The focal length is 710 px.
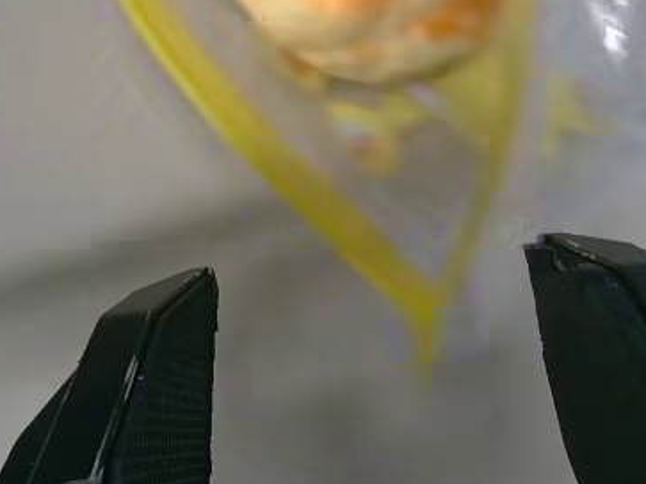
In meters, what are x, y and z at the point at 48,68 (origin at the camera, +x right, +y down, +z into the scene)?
(-0.053, -0.034, 0.133)

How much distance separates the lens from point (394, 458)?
116mm

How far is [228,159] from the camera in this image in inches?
5.37

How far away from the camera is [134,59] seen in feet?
0.449

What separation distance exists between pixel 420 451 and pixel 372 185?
0.053 m

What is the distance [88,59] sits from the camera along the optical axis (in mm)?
135

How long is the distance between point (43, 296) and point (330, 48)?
0.072m

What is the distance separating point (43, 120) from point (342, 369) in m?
0.072

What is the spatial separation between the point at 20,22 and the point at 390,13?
0.073 m

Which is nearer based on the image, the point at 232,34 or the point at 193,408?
the point at 193,408

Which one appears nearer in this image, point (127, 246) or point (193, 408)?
point (193, 408)

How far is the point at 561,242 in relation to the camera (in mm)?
90

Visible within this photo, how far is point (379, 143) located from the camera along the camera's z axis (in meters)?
0.146

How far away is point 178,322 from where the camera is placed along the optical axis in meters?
0.084

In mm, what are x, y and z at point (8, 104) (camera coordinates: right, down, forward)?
(-59, -26, 129)

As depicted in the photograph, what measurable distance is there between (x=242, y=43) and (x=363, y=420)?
0.253ft

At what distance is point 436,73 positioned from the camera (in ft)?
0.487

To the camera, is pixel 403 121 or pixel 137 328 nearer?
pixel 137 328

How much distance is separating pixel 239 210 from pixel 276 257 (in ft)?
0.038

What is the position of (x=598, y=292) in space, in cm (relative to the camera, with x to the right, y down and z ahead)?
(3.0, 0.6, 7.7)

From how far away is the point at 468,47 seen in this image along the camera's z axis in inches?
5.93
